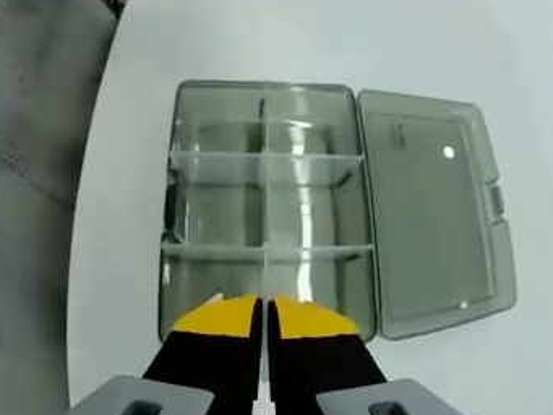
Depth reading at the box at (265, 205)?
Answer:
23.1 centimetres
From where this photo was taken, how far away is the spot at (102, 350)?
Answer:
19.5 centimetres
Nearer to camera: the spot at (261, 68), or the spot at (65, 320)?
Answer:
The spot at (65, 320)
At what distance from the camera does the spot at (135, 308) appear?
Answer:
20.6 centimetres
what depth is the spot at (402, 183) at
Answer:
21.8 centimetres
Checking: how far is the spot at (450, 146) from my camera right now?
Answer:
23.1 centimetres
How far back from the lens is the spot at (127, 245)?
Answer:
21.6 centimetres
